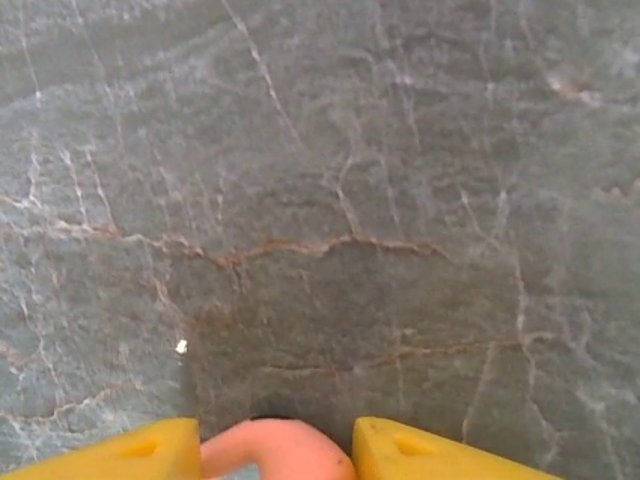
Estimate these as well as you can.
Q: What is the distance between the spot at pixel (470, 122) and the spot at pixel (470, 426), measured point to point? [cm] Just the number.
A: 4.5
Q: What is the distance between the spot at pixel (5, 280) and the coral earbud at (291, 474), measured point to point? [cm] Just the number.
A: 5.8
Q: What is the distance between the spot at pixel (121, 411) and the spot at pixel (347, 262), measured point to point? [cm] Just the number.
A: 5.0
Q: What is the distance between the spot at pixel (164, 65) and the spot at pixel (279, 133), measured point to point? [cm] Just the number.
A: 1.9
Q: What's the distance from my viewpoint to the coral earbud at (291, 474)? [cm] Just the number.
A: 8.7
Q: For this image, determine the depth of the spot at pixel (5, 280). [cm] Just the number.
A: 9.8
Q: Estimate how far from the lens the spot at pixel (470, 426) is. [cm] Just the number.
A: 9.1
